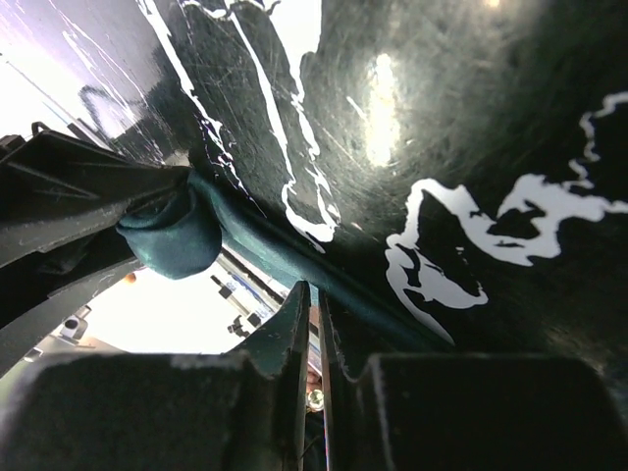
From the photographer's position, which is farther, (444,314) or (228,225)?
(228,225)

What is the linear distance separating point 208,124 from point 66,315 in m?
0.134

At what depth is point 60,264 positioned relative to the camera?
18.5 centimetres

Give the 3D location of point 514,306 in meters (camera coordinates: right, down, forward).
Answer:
(0.034, 0.011, 0.066)

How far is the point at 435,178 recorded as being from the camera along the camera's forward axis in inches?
2.17

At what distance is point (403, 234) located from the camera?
0.075 metres

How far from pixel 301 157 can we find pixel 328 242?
0.121 ft

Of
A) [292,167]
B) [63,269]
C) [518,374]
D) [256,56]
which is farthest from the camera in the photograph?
[63,269]

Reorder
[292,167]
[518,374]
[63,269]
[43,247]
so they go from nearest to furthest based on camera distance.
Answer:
[518,374]
[292,167]
[43,247]
[63,269]

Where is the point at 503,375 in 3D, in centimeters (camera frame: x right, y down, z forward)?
(1.6, 1.2, 3.4)

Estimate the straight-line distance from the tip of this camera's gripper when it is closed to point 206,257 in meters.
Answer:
0.054

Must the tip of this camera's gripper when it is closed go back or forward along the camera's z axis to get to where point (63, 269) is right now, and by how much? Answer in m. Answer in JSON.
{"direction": "forward", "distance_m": 0.033}

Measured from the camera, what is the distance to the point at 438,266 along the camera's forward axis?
7.5 centimetres

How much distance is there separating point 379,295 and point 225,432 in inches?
3.33

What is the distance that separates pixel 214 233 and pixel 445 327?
0.363 ft

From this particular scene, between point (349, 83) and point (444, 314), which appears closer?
point (349, 83)

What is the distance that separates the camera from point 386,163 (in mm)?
61

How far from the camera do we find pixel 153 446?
0.030 metres

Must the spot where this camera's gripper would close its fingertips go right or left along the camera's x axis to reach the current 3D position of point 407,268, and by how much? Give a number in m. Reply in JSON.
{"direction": "right", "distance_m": 0.022}

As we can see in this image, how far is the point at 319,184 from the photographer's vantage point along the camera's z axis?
86mm

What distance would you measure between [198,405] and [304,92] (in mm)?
49

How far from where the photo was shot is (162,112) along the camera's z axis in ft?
0.454

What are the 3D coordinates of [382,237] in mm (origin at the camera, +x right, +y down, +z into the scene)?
(14, 0, 84)

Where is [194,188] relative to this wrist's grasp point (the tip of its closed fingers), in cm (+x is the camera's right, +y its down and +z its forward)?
(-5.1, -4.1, 1.6)

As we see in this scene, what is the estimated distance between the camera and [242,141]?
101 mm

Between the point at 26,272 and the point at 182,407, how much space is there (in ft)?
0.639

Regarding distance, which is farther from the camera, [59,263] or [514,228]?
[59,263]
